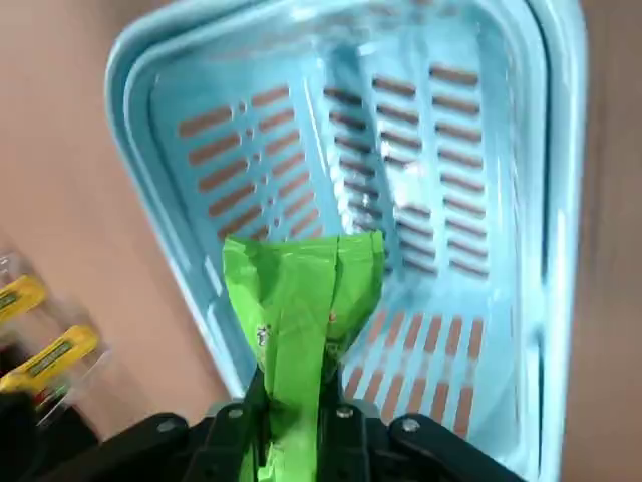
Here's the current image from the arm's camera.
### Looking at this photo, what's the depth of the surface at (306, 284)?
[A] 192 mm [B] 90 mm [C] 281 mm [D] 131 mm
D

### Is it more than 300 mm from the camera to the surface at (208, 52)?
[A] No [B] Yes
A

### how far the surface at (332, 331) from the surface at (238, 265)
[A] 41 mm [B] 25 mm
A

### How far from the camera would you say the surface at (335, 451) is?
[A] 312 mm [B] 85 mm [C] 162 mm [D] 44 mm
B

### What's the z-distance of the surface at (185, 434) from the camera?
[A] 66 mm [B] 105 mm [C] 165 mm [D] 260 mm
B

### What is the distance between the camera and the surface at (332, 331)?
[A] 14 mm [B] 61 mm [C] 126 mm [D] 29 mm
C

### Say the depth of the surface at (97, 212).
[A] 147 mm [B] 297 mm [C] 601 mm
C

